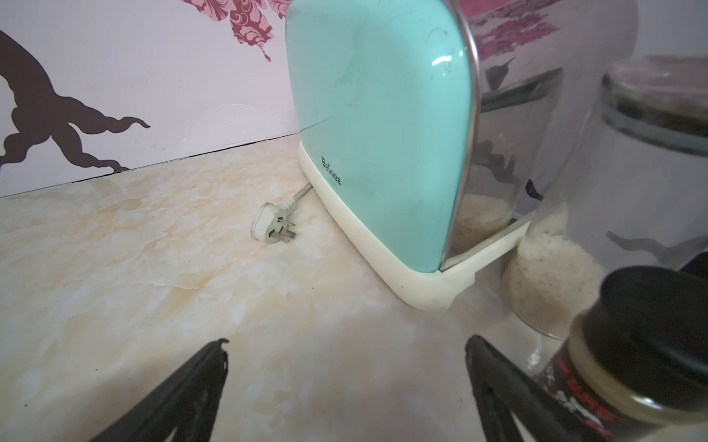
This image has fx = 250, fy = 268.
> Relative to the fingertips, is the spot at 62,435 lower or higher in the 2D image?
Lower
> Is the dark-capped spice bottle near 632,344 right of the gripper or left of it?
Right
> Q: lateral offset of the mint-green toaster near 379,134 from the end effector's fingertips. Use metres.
Right 0.021 metres
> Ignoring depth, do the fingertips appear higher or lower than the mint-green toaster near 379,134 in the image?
Lower
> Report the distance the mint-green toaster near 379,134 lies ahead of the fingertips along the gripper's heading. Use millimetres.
99 millimetres
